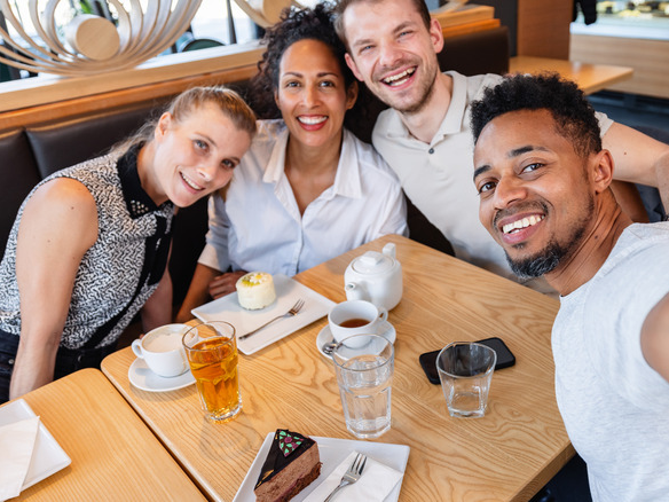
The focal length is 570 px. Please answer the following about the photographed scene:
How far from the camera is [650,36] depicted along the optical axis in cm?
534

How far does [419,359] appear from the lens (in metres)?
1.21

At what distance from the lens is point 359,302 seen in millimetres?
1304

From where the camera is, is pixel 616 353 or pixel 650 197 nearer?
pixel 616 353

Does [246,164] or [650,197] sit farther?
[246,164]

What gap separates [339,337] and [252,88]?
4.30 ft

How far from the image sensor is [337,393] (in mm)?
1150

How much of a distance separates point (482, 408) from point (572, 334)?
29cm

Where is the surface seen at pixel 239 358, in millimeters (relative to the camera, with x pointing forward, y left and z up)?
(1301, 213, -243)

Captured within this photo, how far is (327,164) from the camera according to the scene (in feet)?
6.71

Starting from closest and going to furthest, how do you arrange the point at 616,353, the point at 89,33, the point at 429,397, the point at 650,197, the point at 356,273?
the point at 616,353 < the point at 429,397 < the point at 356,273 < the point at 650,197 < the point at 89,33

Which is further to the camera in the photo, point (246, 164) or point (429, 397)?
point (246, 164)

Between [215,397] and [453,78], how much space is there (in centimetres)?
140

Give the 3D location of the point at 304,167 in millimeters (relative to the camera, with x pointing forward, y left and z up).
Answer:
(2047, 107, 298)

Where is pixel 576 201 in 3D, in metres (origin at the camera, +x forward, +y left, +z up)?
(0.99, -0.43, 0.09)

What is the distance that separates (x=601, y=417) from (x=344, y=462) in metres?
0.41

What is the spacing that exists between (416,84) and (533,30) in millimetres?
2705

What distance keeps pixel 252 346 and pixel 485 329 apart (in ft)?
1.77

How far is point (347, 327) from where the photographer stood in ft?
4.16

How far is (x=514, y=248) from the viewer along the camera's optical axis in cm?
103

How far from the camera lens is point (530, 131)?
103 cm

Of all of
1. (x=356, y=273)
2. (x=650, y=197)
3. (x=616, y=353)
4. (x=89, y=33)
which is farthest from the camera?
(x=89, y=33)

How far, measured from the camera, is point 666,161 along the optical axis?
61.6 inches
